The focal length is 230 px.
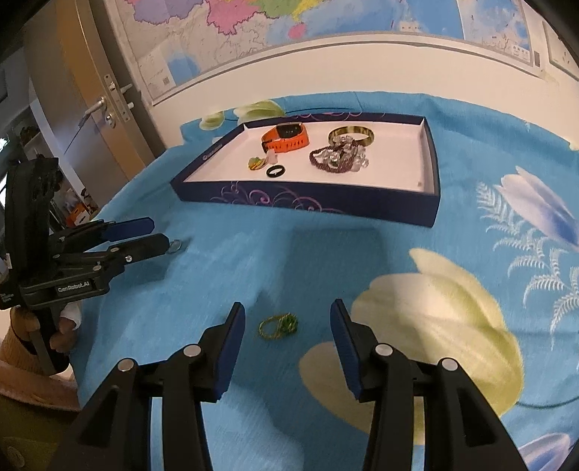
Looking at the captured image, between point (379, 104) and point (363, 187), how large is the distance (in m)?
0.252

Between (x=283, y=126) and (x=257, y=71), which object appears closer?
(x=283, y=126)

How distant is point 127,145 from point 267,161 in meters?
0.511

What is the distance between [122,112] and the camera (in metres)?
0.433

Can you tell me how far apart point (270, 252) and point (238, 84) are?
1.380ft

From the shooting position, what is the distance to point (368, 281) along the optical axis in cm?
14.0

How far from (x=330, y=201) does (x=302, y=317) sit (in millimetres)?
95

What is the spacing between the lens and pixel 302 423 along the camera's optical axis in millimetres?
89

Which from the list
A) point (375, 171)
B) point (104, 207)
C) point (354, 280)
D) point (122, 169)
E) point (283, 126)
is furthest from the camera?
point (122, 169)

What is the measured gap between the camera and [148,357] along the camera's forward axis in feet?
0.436

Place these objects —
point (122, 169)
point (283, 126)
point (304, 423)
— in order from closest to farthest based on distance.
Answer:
point (304, 423)
point (283, 126)
point (122, 169)

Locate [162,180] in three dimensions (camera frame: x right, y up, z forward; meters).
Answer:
(-0.226, 0.102, 0.359)

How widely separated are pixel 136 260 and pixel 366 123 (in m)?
0.317

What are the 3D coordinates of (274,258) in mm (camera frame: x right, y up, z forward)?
(-12, -18, 174)

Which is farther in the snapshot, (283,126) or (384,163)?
(283,126)

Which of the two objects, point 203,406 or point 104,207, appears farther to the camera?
point 104,207

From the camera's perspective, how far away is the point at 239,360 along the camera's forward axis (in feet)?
0.402

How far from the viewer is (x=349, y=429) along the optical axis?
3.17 inches

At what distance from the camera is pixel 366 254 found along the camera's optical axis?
0.155m

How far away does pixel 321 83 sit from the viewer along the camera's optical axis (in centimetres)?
34.7

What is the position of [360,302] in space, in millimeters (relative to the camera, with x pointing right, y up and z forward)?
(43, -41, 131)

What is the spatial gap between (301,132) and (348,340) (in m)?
0.300

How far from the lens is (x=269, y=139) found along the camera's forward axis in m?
0.327
